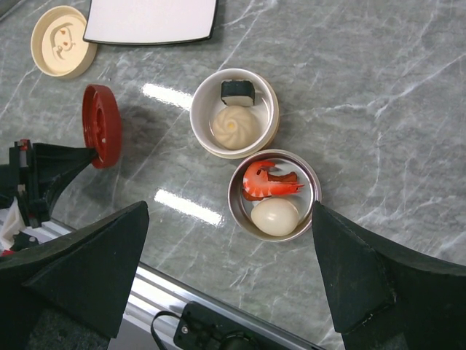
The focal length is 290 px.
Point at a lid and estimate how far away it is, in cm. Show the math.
Pixel: (107, 122)
Endpoints: (97, 84), (106, 167)
Span in pixels = √((106 − 97)² + (167 − 84)²) = 83 px
Real span ≈ 11.0 cm
Depth = focal length × real span / span in pixels = 290 × 11.0 / 83 = 38.4 cm
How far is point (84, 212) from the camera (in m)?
0.474
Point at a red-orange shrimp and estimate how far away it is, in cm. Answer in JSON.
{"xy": [256, 184], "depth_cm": 35.9}
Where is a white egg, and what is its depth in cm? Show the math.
Pixel: (275, 216)
Endpoints: (261, 202), (290, 231)
Span in pixels = √((290 − 261)² + (231 − 202)²) = 41 px
Real span ≈ 5.1 cm
Depth = focal length × real span / span in pixels = 290 × 5.1 / 41 = 36.1 cm
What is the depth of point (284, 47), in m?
0.401
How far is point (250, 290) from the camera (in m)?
0.407
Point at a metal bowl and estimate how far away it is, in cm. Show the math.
Pixel: (238, 204)
Endpoints: (256, 237), (291, 152)
Span in pixels = √((291 − 256)² + (237 − 152)²) = 92 px
Real span ≈ 11.4 cm
Depth = focal length × real span / span in pixels = 290 × 11.4 / 92 = 35.9 cm
